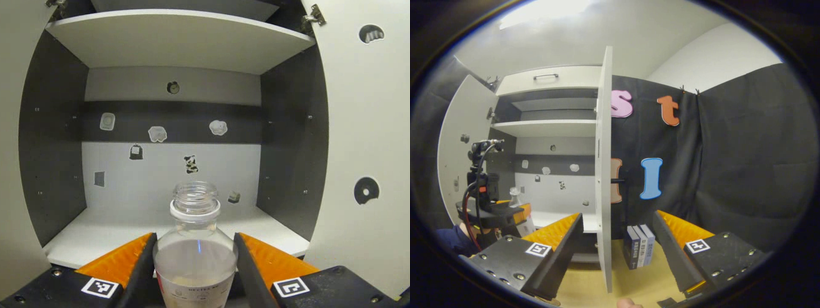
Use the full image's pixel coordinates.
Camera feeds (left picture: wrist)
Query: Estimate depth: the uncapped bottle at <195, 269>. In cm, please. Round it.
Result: Around 10 cm.
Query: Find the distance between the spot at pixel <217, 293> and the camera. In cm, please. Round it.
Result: It's 11 cm away.
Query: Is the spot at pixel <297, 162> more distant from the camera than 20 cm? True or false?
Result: true
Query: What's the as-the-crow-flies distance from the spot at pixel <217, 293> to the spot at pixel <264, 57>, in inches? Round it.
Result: approx 19 in
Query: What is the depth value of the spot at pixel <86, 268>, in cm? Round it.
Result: Somewhere near 8 cm.
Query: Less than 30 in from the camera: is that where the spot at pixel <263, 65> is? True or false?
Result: true
